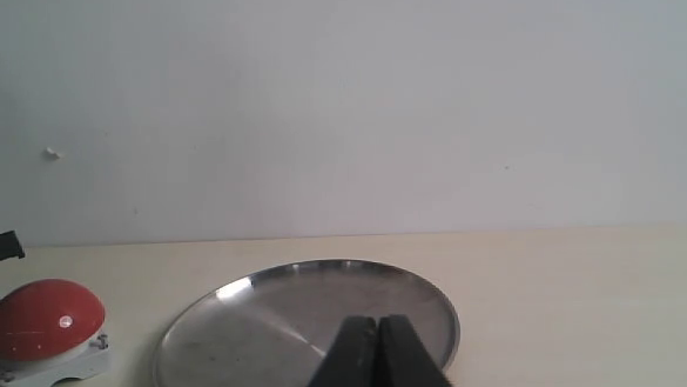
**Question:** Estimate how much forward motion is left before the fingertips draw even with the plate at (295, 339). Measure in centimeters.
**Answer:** 32.8 centimeters

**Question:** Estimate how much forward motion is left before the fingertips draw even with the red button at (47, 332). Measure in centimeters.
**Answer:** 28.6 centimeters

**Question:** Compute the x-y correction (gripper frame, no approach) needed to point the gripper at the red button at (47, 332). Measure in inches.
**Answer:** 9.7 inches left and 7.1 inches down

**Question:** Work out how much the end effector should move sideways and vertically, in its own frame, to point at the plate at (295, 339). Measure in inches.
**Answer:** 2.5 inches left and 8.6 inches down

